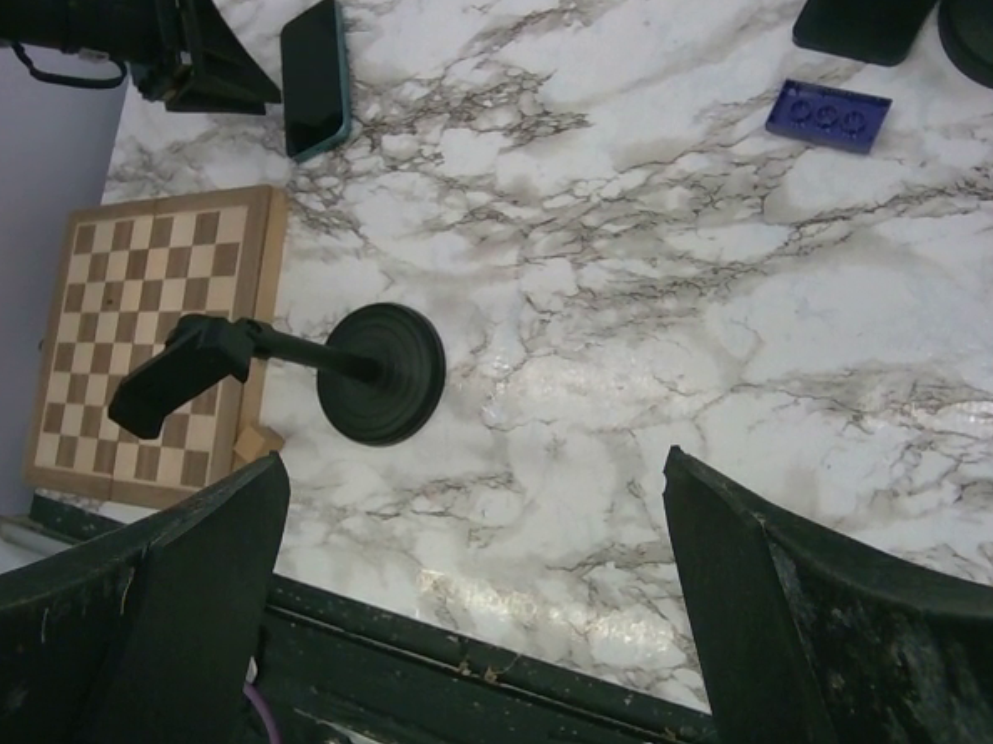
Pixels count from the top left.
1. How far ahead along the tool axis is the phone near column 866, row 22 from the TCP? [cm] No need to be exact.
Approx. 35 cm
2. Should the end effector go left or right so it's aligned with the phone near column 866, row 22?
Right
